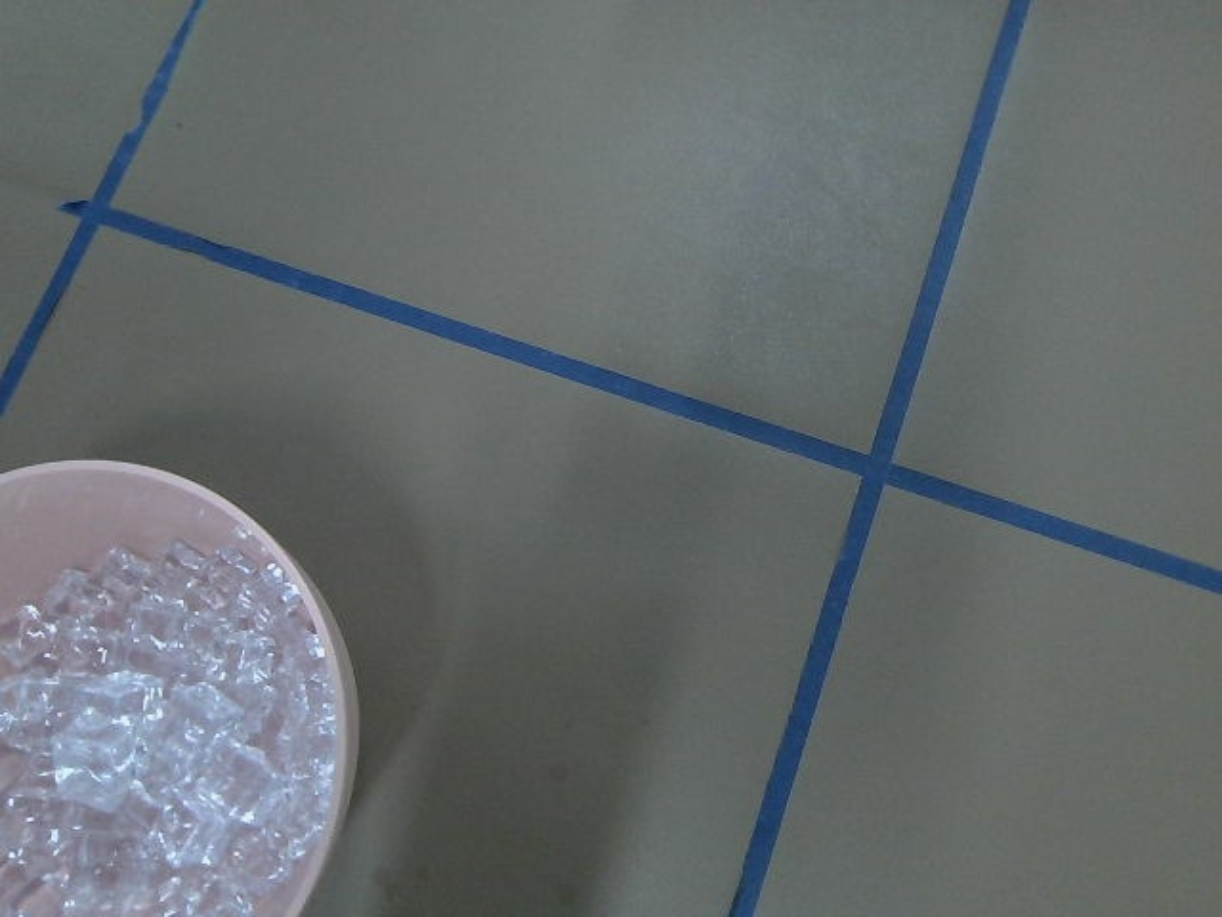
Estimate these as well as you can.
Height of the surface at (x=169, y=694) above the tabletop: 0.041m
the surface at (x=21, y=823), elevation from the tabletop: 0.038m
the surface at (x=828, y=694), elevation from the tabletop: 0.000m
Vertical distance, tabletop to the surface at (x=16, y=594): 0.036m
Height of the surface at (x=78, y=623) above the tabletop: 0.034m
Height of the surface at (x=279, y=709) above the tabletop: 0.037m
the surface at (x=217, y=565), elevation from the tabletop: 0.034m
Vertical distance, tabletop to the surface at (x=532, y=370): 0.000m
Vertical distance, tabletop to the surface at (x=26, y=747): 0.041m
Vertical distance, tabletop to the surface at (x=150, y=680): 0.040m
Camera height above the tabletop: 0.399m
